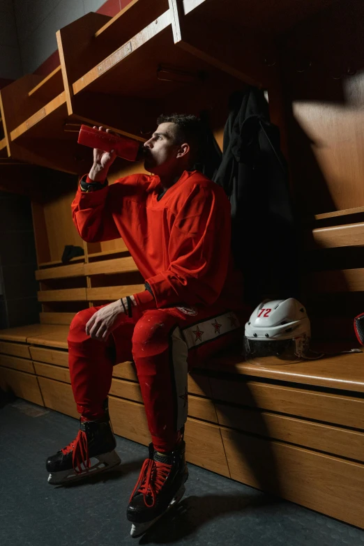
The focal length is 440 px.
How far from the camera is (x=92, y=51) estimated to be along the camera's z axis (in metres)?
2.36

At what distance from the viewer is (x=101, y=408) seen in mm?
1674

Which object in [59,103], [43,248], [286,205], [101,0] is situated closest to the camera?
[286,205]

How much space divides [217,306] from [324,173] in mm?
735

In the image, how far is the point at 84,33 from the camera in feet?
7.52

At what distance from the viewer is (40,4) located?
3.65m

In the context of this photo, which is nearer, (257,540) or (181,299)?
(257,540)

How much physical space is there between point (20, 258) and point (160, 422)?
111 inches

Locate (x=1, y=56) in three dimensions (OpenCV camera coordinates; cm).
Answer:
(-163, -196, 394)

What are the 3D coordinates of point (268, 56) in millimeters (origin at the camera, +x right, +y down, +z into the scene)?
(374, -942, 1896)

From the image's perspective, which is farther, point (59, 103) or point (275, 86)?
point (59, 103)

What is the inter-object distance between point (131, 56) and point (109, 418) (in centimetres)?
156

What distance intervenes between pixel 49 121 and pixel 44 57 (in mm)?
1362

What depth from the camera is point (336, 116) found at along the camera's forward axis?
1.77m

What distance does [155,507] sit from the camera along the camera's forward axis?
1312 mm

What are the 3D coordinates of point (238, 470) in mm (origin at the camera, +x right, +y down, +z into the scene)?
(197, 684, 1513)

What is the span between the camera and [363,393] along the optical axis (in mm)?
1154

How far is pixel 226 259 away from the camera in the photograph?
62.2 inches

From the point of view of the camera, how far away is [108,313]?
1.49 metres

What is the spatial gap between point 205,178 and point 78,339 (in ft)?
2.56

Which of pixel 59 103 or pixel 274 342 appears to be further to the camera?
pixel 59 103

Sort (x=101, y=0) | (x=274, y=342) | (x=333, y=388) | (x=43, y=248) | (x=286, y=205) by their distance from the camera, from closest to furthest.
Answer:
1. (x=333, y=388)
2. (x=274, y=342)
3. (x=286, y=205)
4. (x=101, y=0)
5. (x=43, y=248)

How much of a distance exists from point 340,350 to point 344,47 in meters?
1.19
